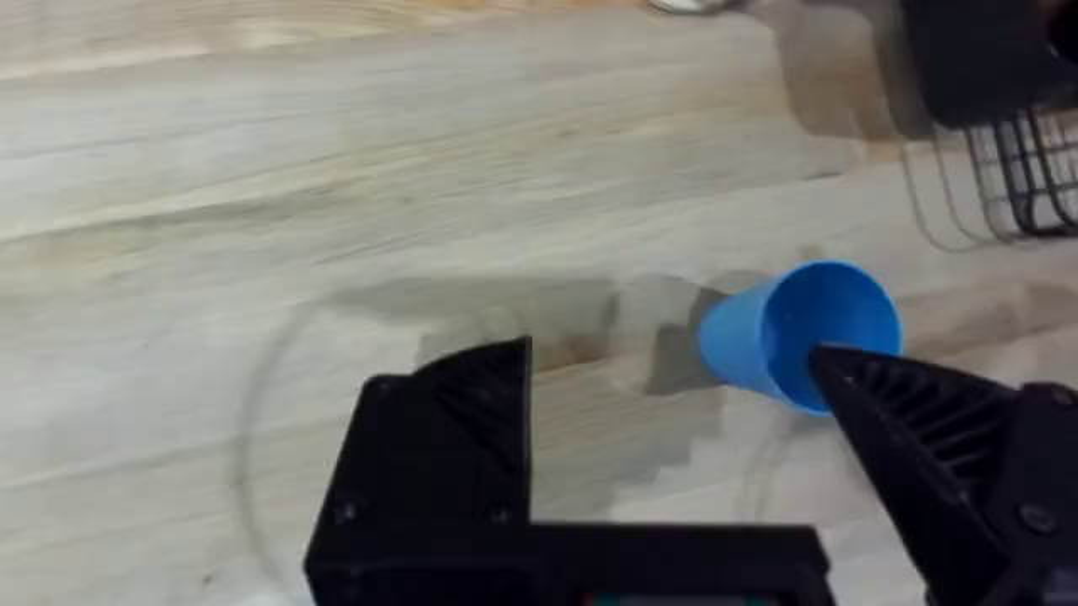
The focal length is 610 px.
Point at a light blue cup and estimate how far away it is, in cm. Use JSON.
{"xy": [792, 334], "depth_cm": 37.2}
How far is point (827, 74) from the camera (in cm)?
41.9
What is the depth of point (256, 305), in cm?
36.7
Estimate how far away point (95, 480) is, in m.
0.35
